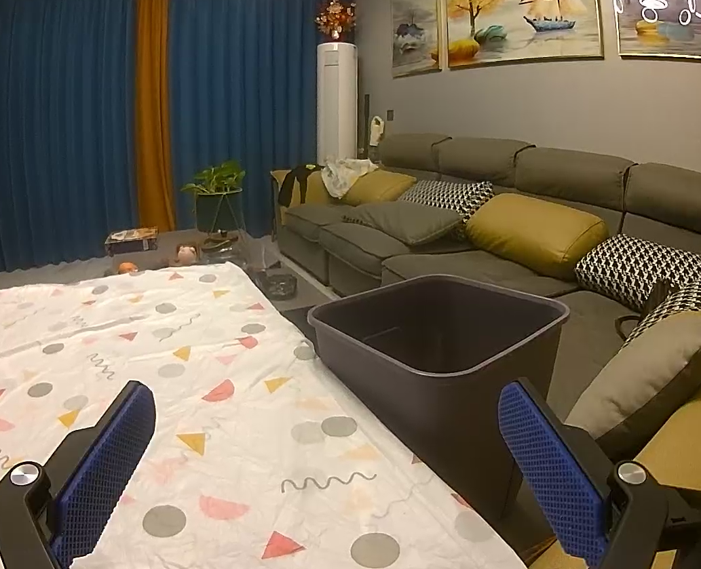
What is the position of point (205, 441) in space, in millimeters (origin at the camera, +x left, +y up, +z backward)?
(125, -138, -334)

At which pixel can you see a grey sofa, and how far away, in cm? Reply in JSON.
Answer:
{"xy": [568, 176], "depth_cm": 174.0}

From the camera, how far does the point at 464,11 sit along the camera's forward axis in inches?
90.05

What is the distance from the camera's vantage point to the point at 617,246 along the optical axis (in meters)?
1.336

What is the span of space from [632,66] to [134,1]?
349.0 centimetres

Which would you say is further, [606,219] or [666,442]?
[606,219]

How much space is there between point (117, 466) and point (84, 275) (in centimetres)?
311.5

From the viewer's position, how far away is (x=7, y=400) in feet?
1.090

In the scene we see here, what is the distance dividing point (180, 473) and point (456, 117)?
2.802m

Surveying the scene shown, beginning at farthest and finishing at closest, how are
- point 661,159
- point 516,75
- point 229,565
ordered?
1. point 516,75
2. point 661,159
3. point 229,565

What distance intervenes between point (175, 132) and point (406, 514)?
11.247ft

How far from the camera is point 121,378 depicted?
0.412 meters

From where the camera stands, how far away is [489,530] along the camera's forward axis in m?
0.247

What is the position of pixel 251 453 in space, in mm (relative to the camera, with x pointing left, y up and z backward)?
(81, -142, -324)

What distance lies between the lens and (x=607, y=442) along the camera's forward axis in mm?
494

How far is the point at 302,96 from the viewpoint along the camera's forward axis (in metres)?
3.462

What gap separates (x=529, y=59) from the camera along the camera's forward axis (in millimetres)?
1974

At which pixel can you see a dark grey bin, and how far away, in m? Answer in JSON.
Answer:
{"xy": [437, 344], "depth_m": 0.598}

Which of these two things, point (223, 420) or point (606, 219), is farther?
point (606, 219)
